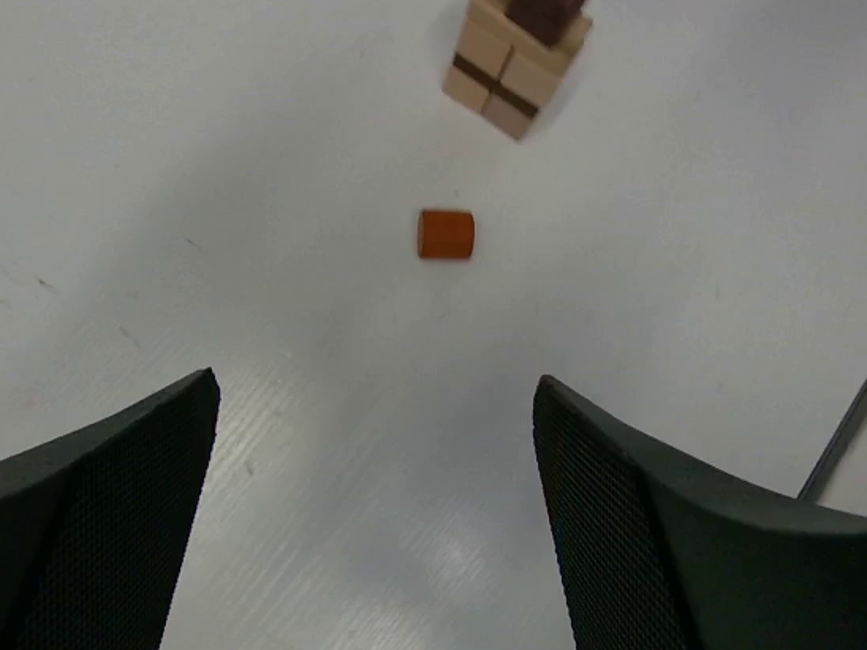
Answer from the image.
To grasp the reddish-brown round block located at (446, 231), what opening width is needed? 3.2 centimeters
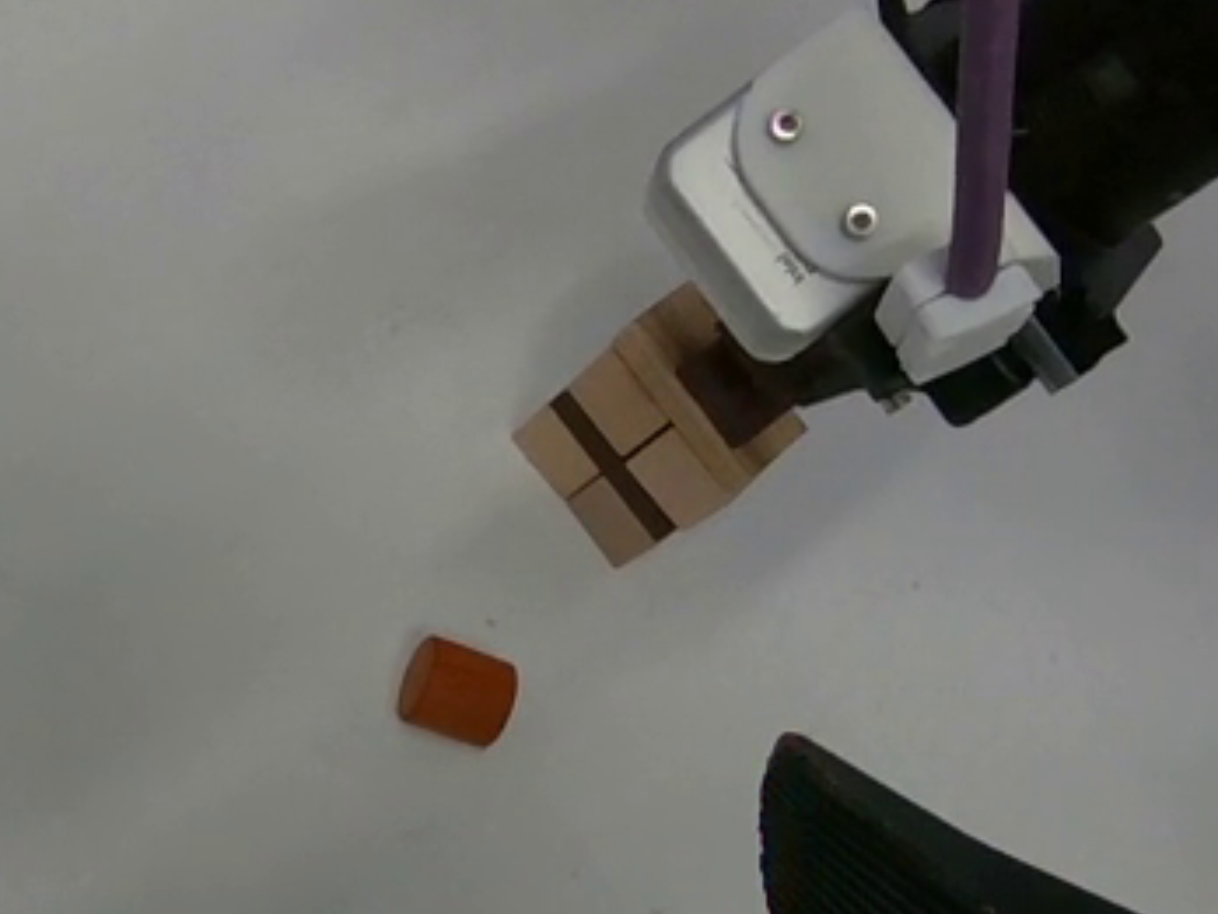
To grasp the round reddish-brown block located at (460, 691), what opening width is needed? 3.4 centimeters
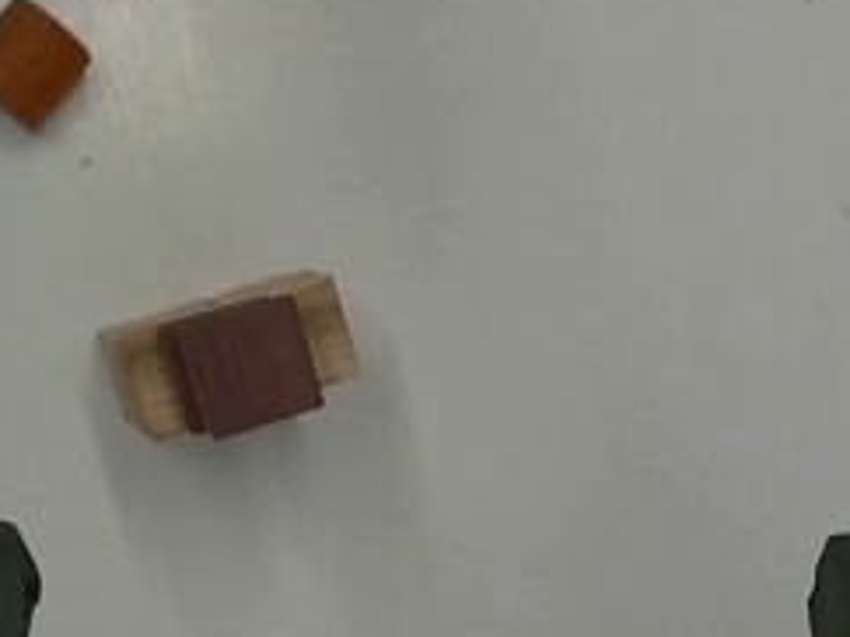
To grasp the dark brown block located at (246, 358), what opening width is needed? 3.2 centimeters
